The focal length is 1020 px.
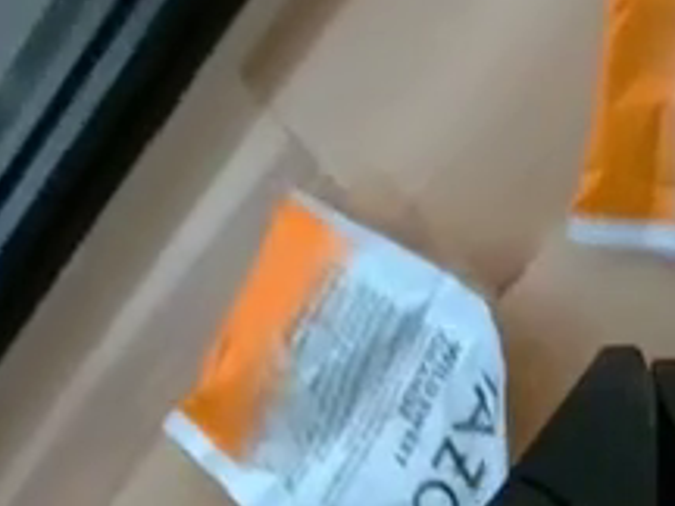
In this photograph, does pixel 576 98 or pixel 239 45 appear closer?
pixel 576 98

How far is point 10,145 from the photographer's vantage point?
26.3 cm

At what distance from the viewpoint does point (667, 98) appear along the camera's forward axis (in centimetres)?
17.0

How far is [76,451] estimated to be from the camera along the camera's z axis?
0.267 metres

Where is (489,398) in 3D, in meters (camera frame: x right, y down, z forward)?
(0.028, 0.027, 0.184)

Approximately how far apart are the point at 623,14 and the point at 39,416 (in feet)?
0.591

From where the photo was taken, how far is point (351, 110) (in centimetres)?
22.5

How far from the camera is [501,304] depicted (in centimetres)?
19.8

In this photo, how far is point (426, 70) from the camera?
8.43 inches

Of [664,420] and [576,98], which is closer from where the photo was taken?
[664,420]

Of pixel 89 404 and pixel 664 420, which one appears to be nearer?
pixel 664 420

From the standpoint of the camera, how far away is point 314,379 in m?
0.215

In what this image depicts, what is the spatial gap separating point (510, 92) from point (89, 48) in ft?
0.340

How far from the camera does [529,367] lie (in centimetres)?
19.3

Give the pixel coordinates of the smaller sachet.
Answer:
[354,395]

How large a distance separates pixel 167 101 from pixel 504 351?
108 millimetres

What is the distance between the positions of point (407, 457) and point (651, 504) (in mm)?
129

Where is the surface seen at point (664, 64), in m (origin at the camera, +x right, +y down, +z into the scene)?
(0.057, -0.033, 0.170)
